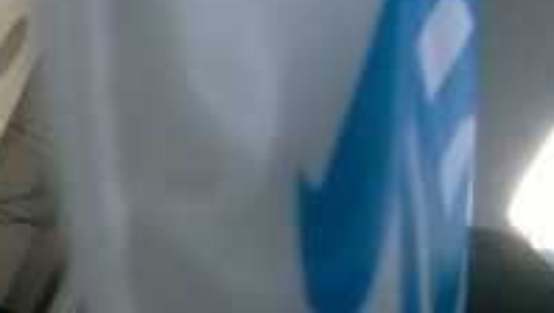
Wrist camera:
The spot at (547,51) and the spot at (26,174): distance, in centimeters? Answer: Just about 224.9 cm.
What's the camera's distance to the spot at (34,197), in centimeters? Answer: I'd say 146.5 cm.
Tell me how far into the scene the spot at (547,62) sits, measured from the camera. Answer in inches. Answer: 106.5 in.
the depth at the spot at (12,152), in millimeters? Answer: Approximately 1446 mm.
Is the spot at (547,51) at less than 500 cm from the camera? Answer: yes
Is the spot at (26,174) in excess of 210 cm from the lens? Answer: no
